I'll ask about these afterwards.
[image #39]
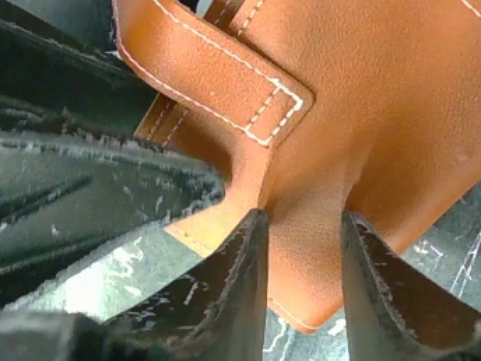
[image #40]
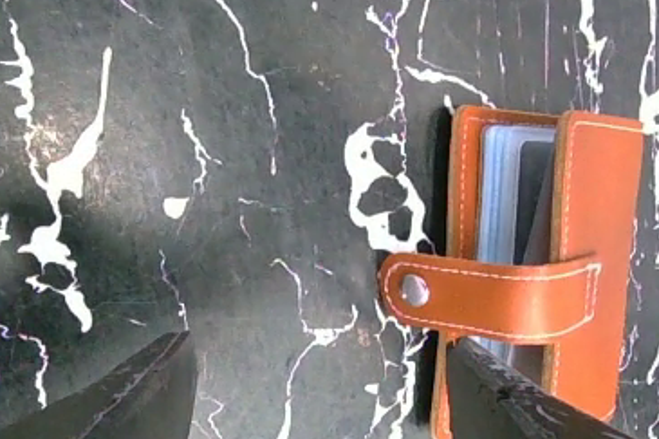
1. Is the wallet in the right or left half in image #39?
right
